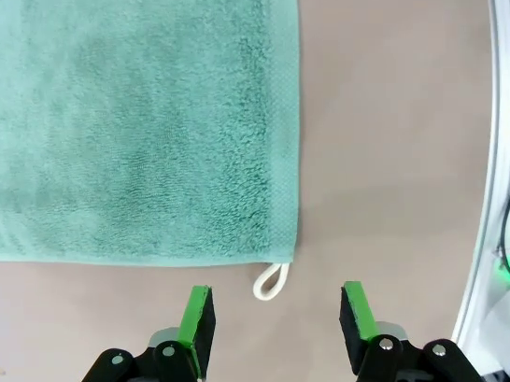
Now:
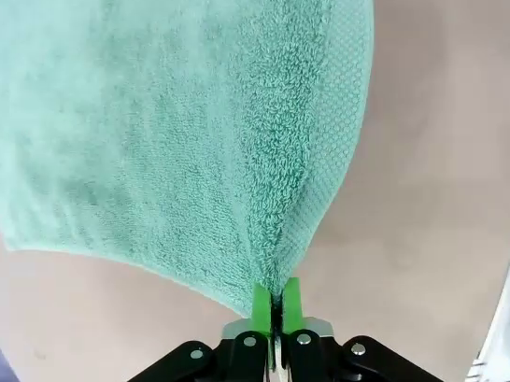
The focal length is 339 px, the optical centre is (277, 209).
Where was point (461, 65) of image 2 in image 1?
[401, 33]
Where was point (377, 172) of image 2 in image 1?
[309, 160]
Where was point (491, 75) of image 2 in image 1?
[438, 42]
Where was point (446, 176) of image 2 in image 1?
[391, 160]
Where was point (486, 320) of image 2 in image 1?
[452, 318]
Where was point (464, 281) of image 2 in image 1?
[423, 277]
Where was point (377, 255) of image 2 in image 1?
[318, 253]
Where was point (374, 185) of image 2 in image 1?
[306, 175]
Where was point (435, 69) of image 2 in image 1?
[369, 39]
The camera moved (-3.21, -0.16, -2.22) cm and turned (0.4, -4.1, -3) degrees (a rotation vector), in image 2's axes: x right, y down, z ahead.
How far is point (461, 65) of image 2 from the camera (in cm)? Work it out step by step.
Match in image 1: (401, 33)
Lens distortion: too large to triangulate
Depth ~ 18.4 cm
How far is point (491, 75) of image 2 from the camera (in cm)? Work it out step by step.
Match in image 1: (438, 42)
Lens distortion: too large to triangulate
Depth ~ 18.3 cm
